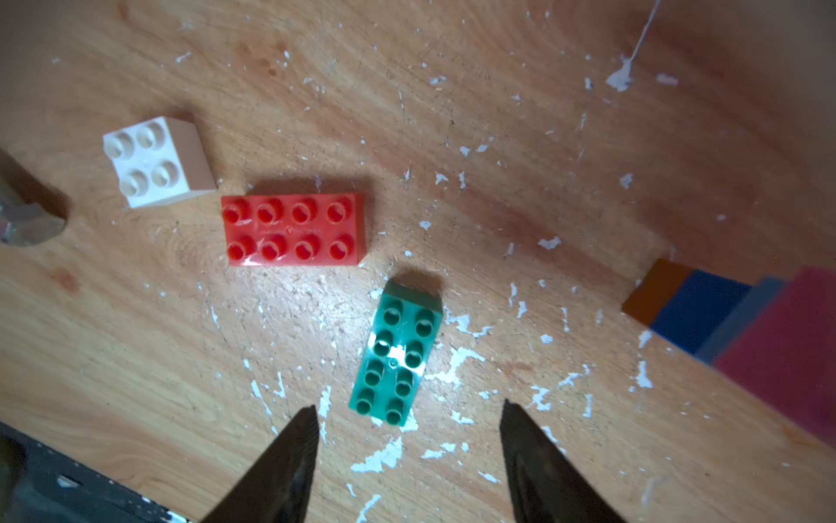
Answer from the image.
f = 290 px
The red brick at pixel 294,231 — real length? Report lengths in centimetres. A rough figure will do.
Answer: 7 centimetres.
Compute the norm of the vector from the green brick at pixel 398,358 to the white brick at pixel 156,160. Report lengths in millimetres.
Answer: 141 millimetres.
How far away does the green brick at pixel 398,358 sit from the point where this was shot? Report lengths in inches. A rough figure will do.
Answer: 6 inches.
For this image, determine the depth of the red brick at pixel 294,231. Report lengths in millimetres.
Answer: 137 millimetres.
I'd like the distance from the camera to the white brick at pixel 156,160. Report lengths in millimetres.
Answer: 133 millimetres.
